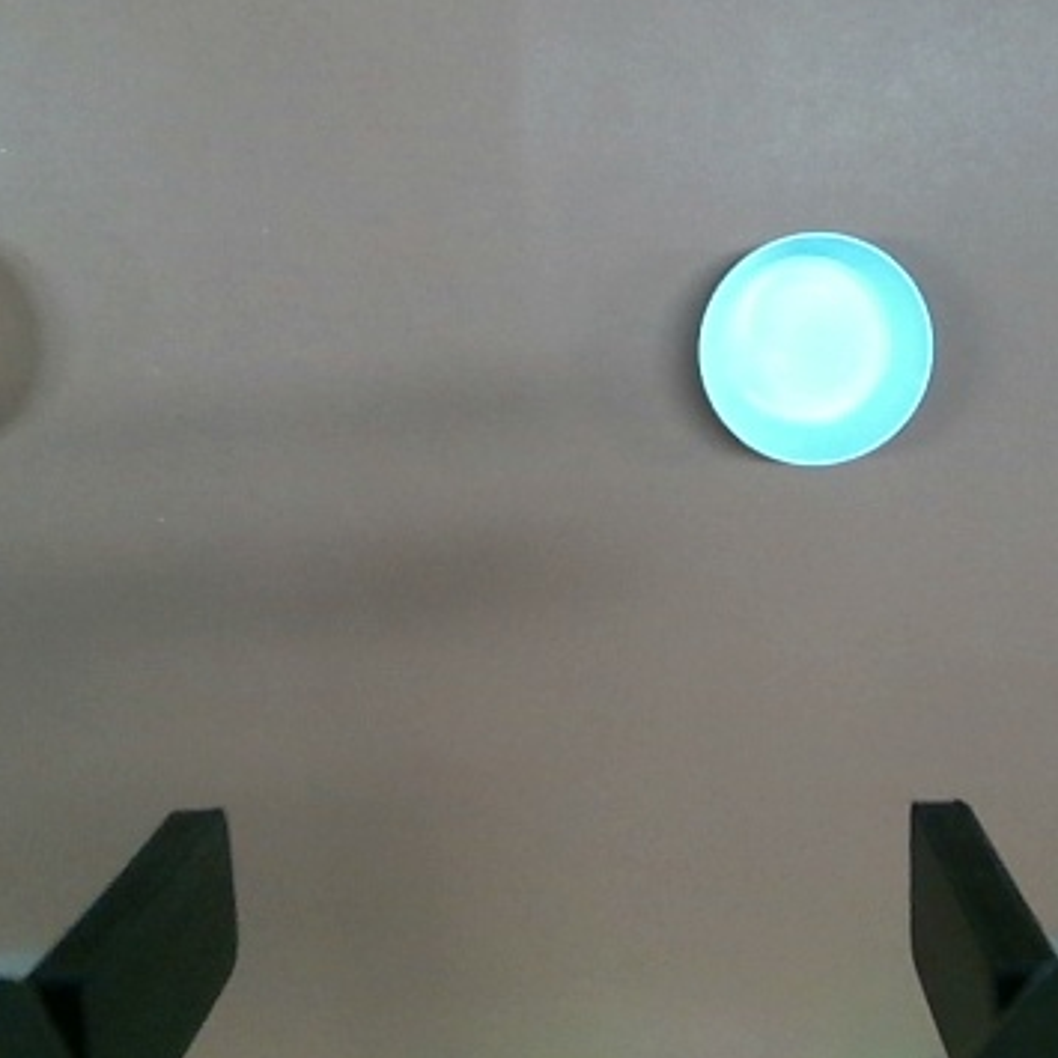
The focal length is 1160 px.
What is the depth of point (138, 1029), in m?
0.122
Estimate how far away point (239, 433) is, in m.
0.651
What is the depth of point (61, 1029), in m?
0.110
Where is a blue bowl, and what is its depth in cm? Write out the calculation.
Location: (815, 326)
Opposite edges: (698, 348), (931, 348)
Size in the image = 931 - 698 = 233 px
True size ≈ 12.2 cm
Depth = focal length · true size / size in the image = 1160 · 12.2 / 233 = 60.7 cm
